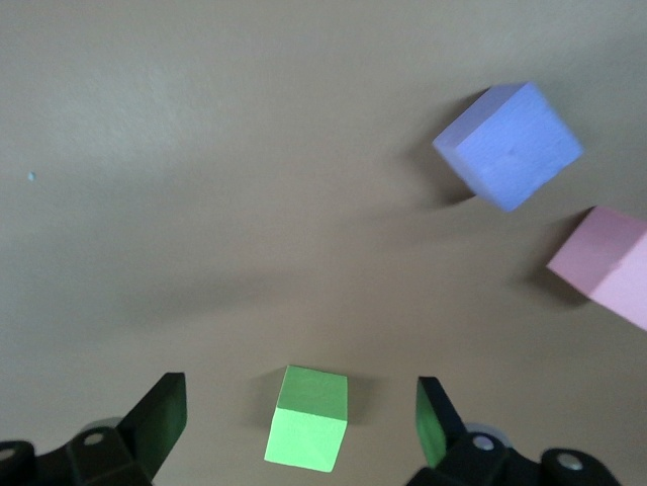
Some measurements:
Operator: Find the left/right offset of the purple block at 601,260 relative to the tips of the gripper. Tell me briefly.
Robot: 211 millimetres to the right or so.
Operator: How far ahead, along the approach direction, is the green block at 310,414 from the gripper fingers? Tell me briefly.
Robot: The green block at 310,414: 152 millimetres.
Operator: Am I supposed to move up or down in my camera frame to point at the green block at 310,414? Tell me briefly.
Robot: Direction: down.
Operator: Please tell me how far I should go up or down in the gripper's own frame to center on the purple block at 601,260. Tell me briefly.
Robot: Looks like 42 millimetres up.
